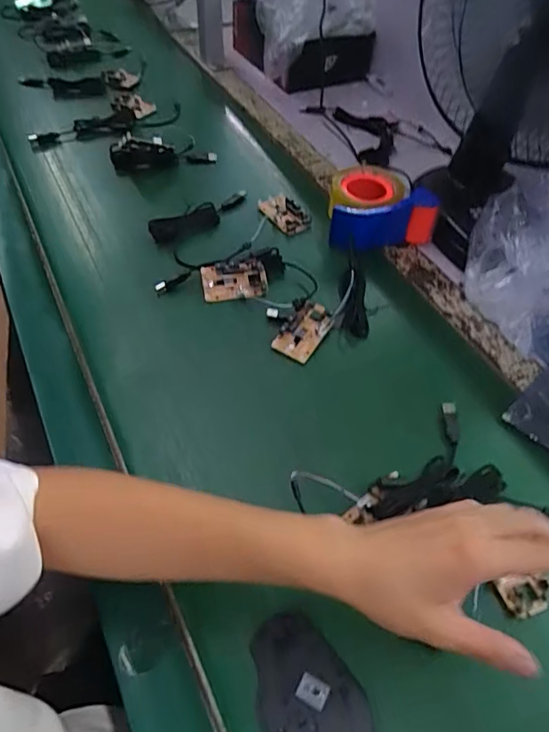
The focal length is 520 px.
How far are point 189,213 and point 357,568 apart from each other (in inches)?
22.21

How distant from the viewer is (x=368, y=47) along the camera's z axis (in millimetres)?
1115

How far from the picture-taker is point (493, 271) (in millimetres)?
663

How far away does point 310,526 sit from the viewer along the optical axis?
362 millimetres

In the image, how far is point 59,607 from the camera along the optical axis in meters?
1.12

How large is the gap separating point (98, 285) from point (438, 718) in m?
0.58

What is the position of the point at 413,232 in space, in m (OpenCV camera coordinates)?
(0.195, -0.187, 0.733)

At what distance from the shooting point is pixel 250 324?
61.9 centimetres

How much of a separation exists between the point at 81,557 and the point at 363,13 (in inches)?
44.54

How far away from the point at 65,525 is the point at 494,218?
590 millimetres

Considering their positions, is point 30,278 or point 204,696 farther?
point 30,278

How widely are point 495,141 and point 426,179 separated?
0.11m

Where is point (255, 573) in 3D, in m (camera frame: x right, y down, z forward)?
(-0.013, 0.141, 0.357)

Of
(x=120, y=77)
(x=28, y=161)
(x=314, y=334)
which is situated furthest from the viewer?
(x=120, y=77)

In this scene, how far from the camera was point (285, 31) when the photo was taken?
981mm

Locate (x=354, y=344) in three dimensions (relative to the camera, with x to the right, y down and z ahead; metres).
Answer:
(0.095, -0.026, 0.616)

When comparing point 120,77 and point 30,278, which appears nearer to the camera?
point 30,278

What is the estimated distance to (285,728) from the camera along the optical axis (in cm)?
36.9

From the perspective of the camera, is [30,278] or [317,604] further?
[30,278]

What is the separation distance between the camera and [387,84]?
1103 millimetres

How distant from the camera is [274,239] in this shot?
0.74 meters

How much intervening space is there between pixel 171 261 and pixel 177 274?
1.04 inches

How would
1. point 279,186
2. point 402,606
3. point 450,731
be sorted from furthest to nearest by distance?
point 279,186, point 450,731, point 402,606
